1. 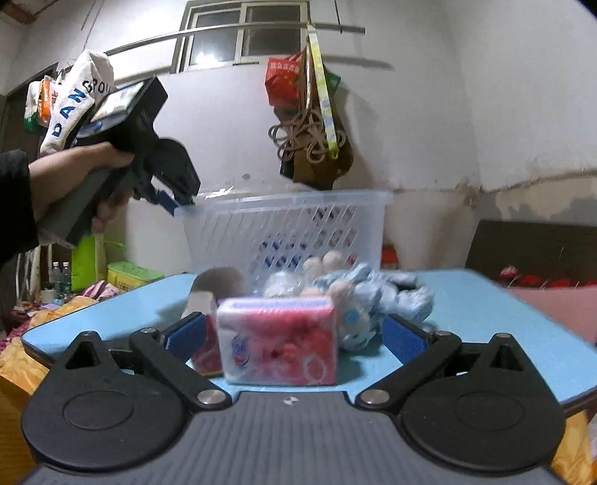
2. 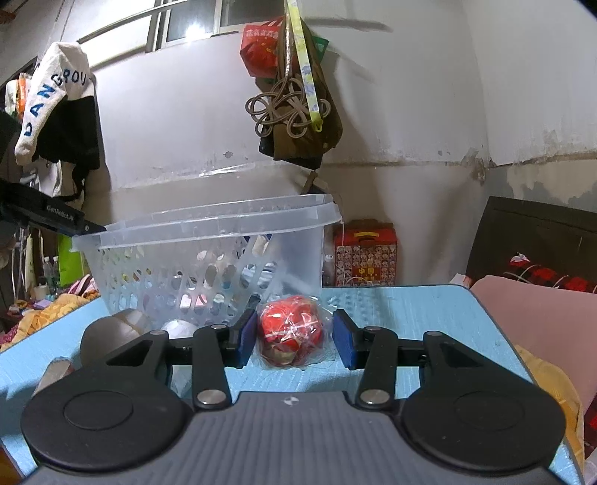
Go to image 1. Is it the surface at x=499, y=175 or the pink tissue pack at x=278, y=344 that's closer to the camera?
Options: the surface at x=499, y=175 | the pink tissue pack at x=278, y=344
the pink tissue pack at x=278, y=344
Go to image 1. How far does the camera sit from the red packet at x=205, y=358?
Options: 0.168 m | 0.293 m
0.168 m
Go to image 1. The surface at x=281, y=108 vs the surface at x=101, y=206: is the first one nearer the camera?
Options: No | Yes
No
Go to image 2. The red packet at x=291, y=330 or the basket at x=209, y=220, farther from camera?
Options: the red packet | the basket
the basket
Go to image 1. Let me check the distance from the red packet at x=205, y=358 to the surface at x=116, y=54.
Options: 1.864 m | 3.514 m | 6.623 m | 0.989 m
1.864 m
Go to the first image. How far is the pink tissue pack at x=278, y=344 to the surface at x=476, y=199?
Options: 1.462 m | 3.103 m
1.462 m
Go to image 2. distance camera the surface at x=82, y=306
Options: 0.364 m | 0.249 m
0.364 m
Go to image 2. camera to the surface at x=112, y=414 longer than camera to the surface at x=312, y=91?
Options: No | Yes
No
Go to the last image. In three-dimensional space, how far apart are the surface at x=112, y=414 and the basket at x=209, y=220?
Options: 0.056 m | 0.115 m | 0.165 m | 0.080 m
0.165 m
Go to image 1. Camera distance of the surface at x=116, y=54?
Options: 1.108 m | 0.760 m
1.108 m
